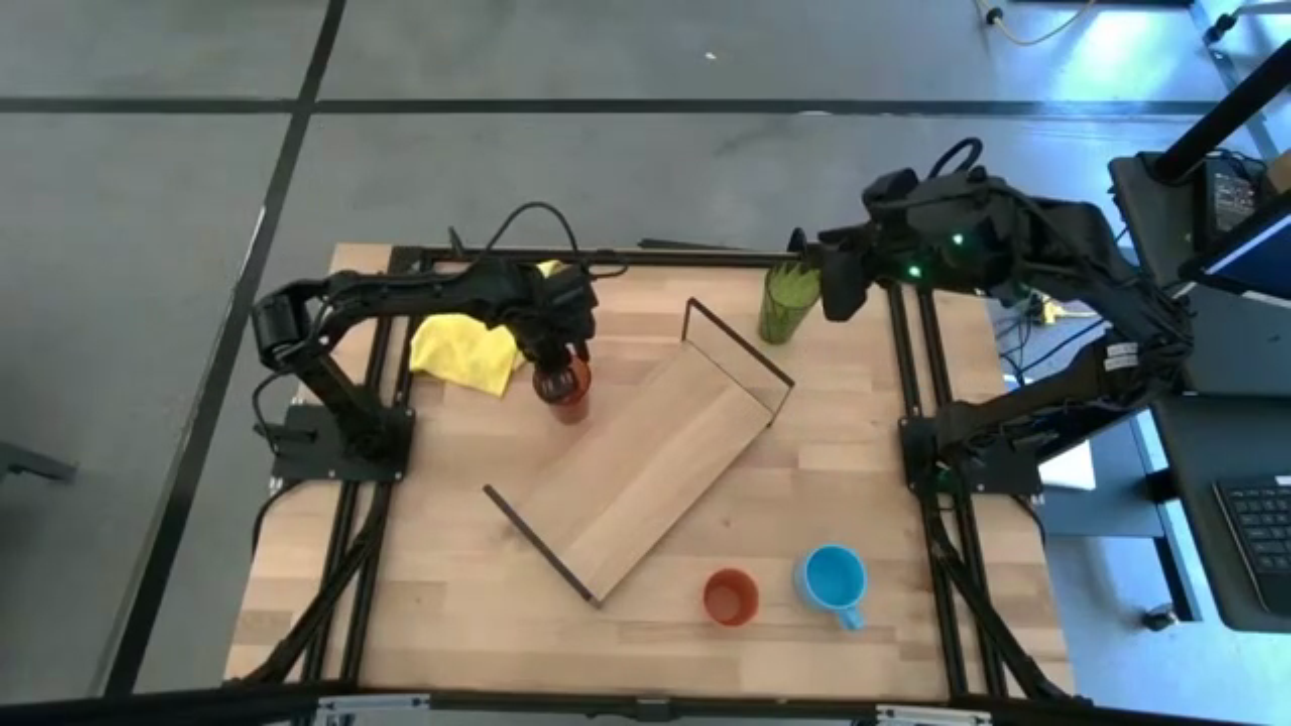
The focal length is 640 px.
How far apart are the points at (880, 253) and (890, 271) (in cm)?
2.0
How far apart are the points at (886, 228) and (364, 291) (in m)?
0.538
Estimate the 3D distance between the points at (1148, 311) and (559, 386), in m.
0.674
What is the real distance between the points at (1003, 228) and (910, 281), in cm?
10.8
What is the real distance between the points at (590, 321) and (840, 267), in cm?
42.8
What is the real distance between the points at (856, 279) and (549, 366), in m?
0.482
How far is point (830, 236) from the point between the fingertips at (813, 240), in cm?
1.8
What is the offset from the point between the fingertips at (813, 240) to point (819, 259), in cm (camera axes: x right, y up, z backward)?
-0.1, -2.5, 2.7
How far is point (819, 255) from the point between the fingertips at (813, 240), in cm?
3.7
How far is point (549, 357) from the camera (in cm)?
94.7
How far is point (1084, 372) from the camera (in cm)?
72.8
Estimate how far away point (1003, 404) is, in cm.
84.5
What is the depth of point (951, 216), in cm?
51.2
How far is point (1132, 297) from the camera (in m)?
0.561
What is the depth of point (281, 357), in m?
0.680
